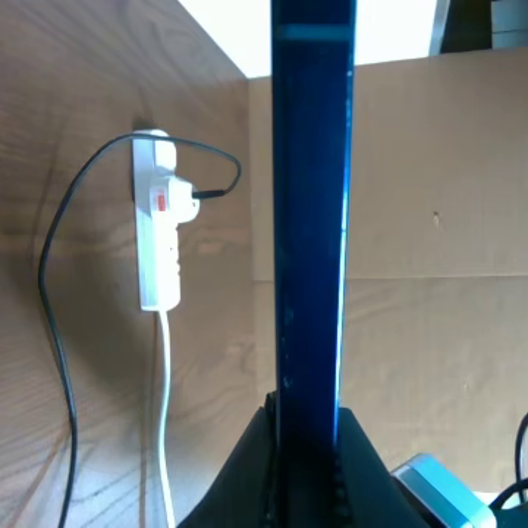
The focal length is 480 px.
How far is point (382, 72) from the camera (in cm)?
90.3
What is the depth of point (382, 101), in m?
0.906
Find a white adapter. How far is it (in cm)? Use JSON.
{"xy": [166, 203], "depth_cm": 51.8}
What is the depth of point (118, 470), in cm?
49.6
